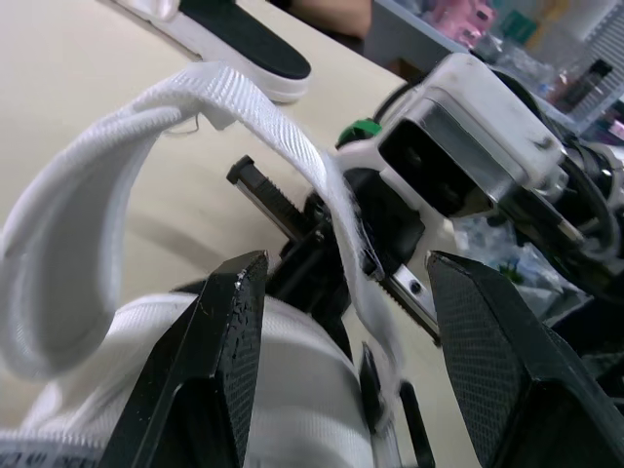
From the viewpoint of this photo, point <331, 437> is 9.9 cm away.
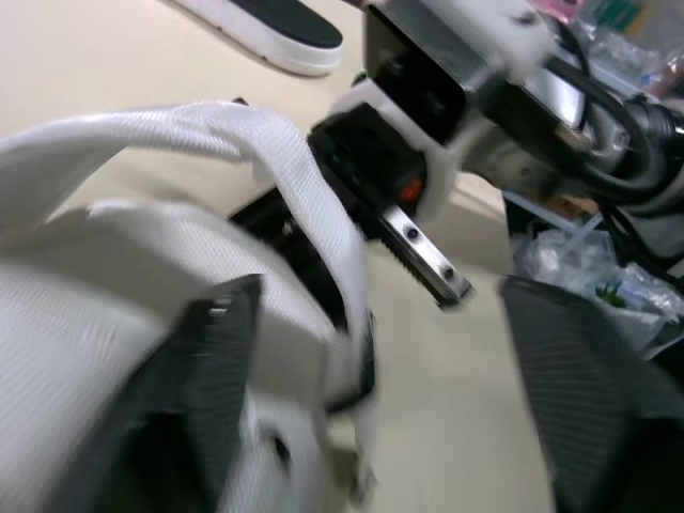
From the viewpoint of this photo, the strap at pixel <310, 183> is 10.6 cm away.
